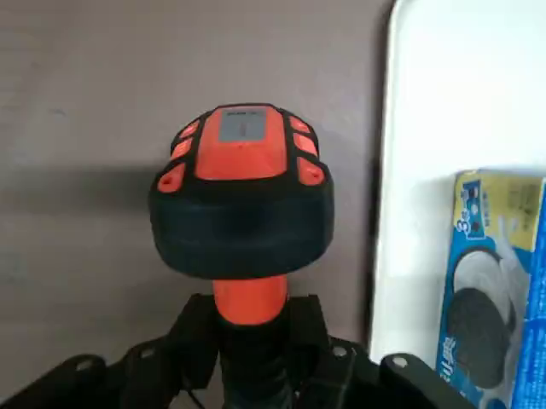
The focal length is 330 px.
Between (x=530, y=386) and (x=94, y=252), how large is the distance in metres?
0.249

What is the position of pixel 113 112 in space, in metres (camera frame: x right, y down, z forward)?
(-0.098, -0.058, 0.197)

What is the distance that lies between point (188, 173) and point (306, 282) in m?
0.133

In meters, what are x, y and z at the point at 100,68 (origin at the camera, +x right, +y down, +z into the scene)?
(-0.104, -0.083, 0.193)

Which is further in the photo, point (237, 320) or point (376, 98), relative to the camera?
point (376, 98)

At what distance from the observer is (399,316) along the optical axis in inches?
8.32

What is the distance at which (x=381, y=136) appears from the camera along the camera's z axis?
0.640 feet

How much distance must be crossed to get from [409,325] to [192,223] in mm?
180

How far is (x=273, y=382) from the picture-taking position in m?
0.127

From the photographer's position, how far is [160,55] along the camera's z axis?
0.629 ft

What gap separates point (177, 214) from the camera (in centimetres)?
8.8

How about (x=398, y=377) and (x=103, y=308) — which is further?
(x=103, y=308)

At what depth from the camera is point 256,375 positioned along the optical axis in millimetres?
124

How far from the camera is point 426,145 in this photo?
0.196 metres

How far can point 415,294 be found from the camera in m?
0.209

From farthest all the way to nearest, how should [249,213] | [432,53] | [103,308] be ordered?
[103,308] > [432,53] > [249,213]

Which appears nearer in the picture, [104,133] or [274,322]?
[274,322]

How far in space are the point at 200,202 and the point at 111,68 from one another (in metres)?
0.154

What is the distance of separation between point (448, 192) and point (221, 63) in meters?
0.156

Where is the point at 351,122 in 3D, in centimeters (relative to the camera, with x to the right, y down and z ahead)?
(4.5, -5.1, 19.5)

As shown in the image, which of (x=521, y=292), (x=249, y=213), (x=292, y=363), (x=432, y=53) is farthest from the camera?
(x=432, y=53)

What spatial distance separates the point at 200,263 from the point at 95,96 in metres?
0.159

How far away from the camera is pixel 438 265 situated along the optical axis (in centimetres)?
20.7
